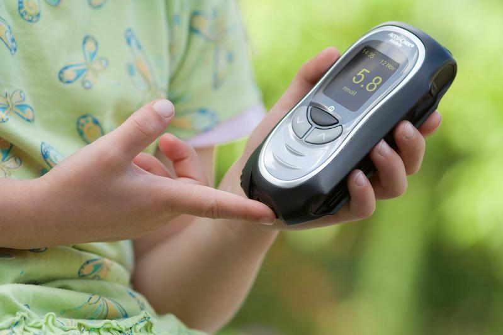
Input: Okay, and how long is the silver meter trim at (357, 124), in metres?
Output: Approx. 0.095 m.
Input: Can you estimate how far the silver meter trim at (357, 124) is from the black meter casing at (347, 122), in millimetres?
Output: Approx. 6 mm.
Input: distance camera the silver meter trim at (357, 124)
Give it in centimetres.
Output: Approx. 45.3 cm.
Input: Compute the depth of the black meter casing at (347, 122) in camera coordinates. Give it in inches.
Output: Approx. 18.0 in.
